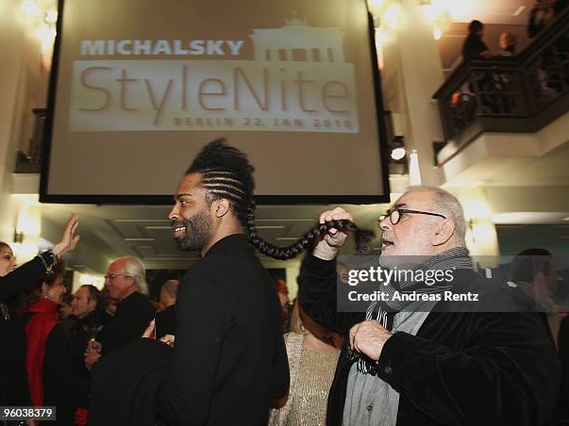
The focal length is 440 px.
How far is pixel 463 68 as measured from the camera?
5431mm

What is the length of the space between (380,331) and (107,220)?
22.5 ft

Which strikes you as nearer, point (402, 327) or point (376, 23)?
point (402, 327)

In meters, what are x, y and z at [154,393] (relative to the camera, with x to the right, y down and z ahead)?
(-0.32, 0.45, 1.10)

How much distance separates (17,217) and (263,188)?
3.65 metres

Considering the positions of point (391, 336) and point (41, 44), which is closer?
point (391, 336)

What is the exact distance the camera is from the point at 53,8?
22.9 ft

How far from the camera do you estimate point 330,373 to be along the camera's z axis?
210 centimetres

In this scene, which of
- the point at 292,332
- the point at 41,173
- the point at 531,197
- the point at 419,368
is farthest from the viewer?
the point at 531,197

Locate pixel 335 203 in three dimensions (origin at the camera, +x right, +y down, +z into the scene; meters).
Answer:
(0.63, -0.12, 5.44)

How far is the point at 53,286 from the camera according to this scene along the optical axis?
9.51 feet

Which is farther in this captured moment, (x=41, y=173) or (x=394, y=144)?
(x=394, y=144)

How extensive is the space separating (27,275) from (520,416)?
6.90 ft

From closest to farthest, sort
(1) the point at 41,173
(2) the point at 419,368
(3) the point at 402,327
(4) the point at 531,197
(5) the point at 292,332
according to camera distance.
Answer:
(2) the point at 419,368, (3) the point at 402,327, (5) the point at 292,332, (1) the point at 41,173, (4) the point at 531,197

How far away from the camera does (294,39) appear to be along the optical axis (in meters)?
5.93

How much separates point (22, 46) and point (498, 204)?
7.25 meters

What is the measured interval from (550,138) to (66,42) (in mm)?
6019

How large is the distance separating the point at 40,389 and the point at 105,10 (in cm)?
513

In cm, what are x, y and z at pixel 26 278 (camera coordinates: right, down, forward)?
(-123, 31, 211)

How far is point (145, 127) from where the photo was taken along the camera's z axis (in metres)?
5.48

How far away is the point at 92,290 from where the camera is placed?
3.78 m

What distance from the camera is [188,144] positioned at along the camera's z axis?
543 cm

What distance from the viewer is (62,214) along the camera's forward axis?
6.95 meters
